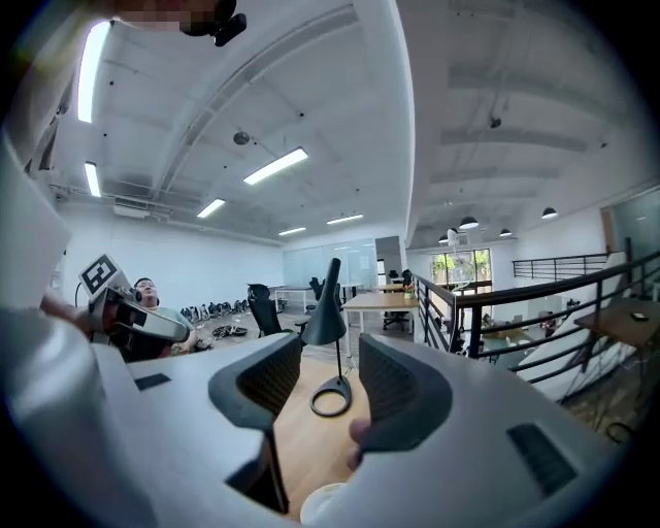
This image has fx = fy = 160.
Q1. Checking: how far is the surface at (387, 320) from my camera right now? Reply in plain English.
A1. The depth of the surface at (387, 320) is 3.1 meters.

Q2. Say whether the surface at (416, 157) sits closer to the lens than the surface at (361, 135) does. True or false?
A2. true

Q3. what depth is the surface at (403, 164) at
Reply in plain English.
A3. The surface at (403, 164) has a depth from the camera of 3.1 meters.

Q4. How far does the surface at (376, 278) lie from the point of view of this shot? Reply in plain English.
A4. The surface at (376, 278) has a depth from the camera of 5.3 meters.

